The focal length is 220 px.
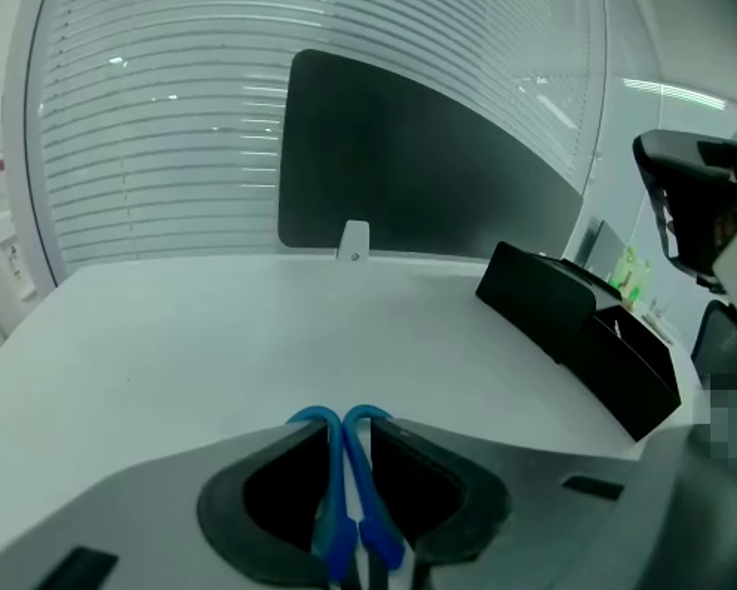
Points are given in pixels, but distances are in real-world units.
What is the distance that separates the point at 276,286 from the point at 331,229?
11.5cm

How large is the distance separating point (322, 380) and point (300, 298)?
0.324 feet

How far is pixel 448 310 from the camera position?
252 millimetres

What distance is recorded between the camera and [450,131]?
0.908ft

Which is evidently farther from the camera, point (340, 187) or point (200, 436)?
point (340, 187)

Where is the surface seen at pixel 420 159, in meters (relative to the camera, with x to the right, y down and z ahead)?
(0.074, -0.187, 0.284)

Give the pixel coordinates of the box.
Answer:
(580, 325)

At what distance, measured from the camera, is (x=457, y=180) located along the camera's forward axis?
1.062 ft

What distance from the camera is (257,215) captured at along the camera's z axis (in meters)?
0.271

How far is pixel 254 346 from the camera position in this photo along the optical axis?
0.478ft

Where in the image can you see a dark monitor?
[415,174]

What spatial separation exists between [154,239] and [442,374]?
0.372 meters

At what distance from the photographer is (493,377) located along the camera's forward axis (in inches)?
6.65

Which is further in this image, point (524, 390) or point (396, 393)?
point (524, 390)

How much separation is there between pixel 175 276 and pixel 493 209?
506mm

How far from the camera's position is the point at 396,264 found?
344mm

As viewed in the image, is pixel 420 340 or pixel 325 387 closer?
pixel 325 387

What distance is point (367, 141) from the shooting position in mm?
245

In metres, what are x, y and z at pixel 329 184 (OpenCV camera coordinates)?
(-0.045, -0.136, 0.257)
